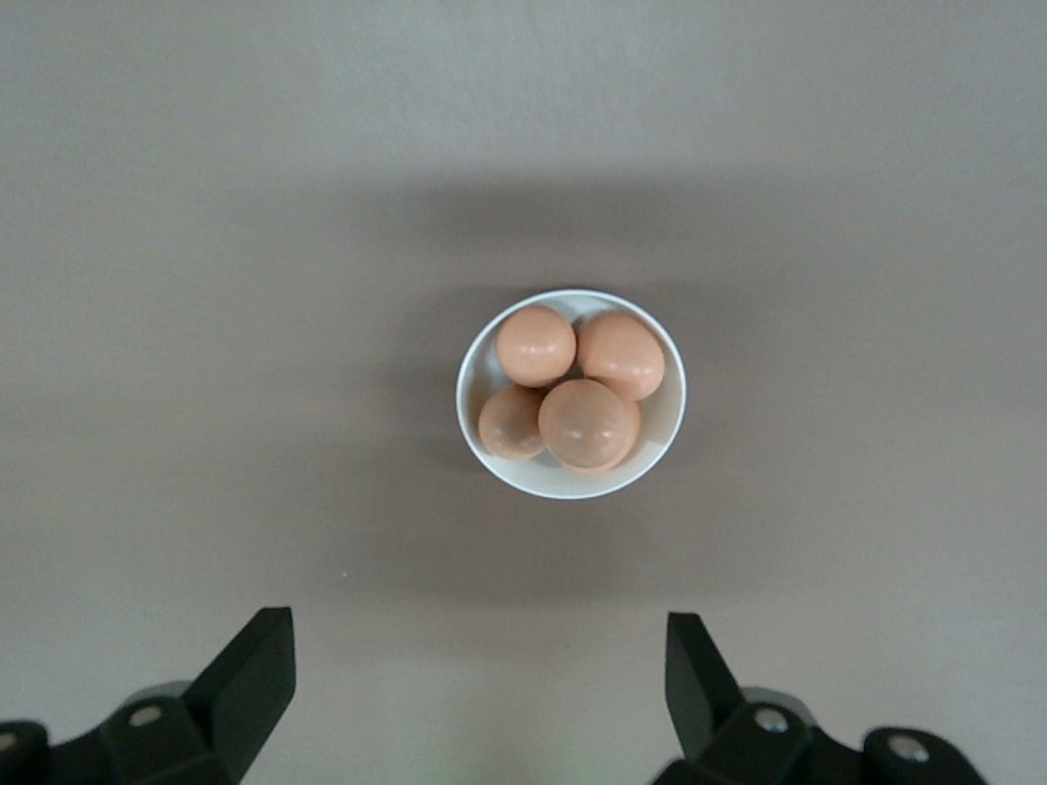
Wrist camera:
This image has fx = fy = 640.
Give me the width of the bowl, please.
12.0 cm
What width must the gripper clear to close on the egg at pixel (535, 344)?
4.0 cm
